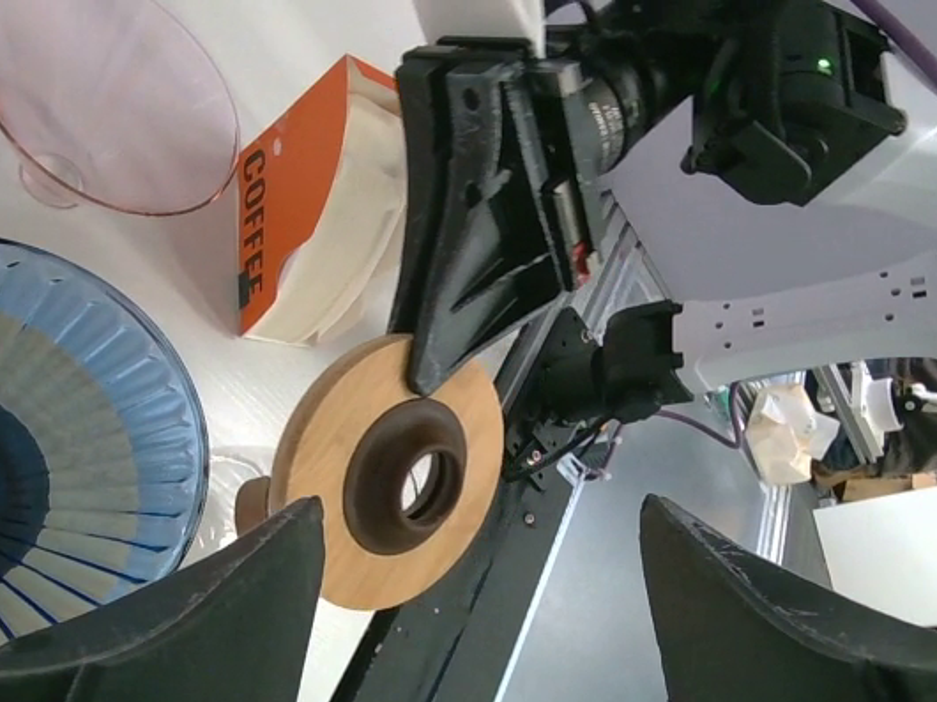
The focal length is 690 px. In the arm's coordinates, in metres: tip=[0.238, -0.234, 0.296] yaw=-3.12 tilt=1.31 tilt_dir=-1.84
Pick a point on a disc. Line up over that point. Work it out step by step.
Disc: pixel (361, 434)
Spot straight below the gripper: (69, 586)
Gap right in the picture ≈ 0.047 m
Gap up in the picture ≈ 0.052 m
Picture right, in the arm's axes = (cos(yaw), sin(yaw)) = (cos(-3.12), sin(-3.12)) = (-1.000, -0.022)
Picture up, in the arm's axes = (-sin(yaw), cos(yaw)) = (0.022, -1.000)
Move = gap right × picture right + gap up × picture up = 0.047 × (-1.000, -0.022) + 0.052 × (0.022, -1.000) = (-0.046, -0.053) m
Target = tip + move = (0.238, -0.234) + (-0.046, -0.053) = (0.192, -0.287) m
Length of the move = √((-0.046)² + (-0.053)²) = 0.070 m
Lined up before moving (within 0.02 m)? 0.070 ≥ 0.02, so no
